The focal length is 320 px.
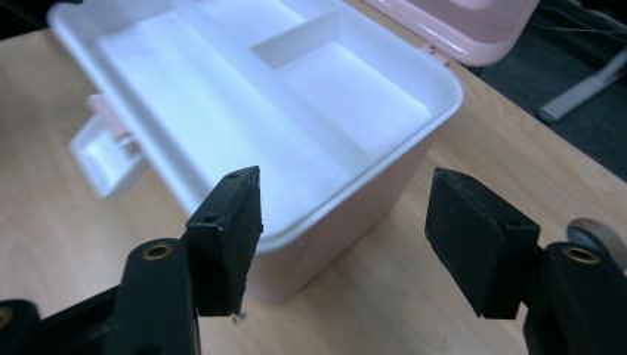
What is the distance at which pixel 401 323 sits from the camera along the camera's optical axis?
233 mm

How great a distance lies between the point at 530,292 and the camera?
0.068m

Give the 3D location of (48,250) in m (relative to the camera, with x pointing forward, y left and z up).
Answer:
(0.248, 0.206, -0.057)

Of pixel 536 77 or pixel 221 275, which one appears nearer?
pixel 221 275

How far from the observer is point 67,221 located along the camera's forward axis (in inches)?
10.30

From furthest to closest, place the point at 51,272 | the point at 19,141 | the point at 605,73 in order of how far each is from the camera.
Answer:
the point at 605,73 > the point at 19,141 > the point at 51,272

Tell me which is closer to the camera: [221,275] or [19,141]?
[221,275]

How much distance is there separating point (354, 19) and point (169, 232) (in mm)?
224

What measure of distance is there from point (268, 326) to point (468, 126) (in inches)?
10.83

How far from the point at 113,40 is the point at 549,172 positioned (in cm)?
39.3

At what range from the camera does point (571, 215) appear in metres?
0.285

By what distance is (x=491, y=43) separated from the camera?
0.872ft

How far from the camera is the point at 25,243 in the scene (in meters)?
0.250

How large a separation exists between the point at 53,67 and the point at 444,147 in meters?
0.433

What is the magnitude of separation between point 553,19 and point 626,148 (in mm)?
778

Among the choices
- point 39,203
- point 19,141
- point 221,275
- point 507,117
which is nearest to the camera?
point 221,275

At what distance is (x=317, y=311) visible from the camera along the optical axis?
0.235 m

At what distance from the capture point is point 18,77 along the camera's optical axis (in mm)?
345

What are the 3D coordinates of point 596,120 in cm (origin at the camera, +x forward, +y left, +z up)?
(119.9, -106.6, 21.3)

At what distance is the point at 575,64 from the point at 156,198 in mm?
1758

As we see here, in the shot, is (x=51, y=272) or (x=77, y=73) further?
(x=77, y=73)

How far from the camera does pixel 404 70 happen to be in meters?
0.233

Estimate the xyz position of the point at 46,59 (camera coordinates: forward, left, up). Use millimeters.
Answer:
(363, 303, 133)
